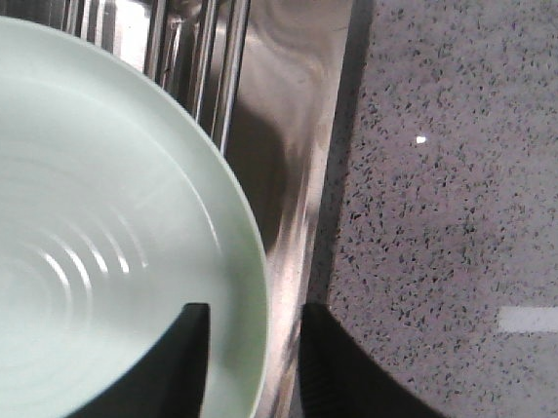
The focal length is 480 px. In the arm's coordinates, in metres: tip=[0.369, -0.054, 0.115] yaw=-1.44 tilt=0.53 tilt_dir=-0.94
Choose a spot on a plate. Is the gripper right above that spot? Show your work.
Plate: at (99, 214)
Going straight down, the gripper lands at: (184, 289)
Gap right in the picture ≈ -0.025 m
Gap up in the picture ≈ 0.024 m
Picture right, in the arm's axes = (cos(yaw), sin(yaw)) = (cos(-1.44), sin(-1.44)) = (0.130, -0.991)
Picture up, in the arm's axes = (-sin(yaw), cos(yaw)) = (0.991, 0.130)
Move = gap right · picture right + gap up · picture up = -0.025 · (0.130, -0.991) + 0.024 · (0.991, 0.130) = (0.021, 0.028) m
Target = tip + move = (0.369, -0.054) + (0.021, 0.028) = (0.390, -0.026) m
Distance to move = √(0.021² + 0.028²) = 0.035 m
Lined up (within 0.02 m)? 0.035 ≥ 0.02, so no
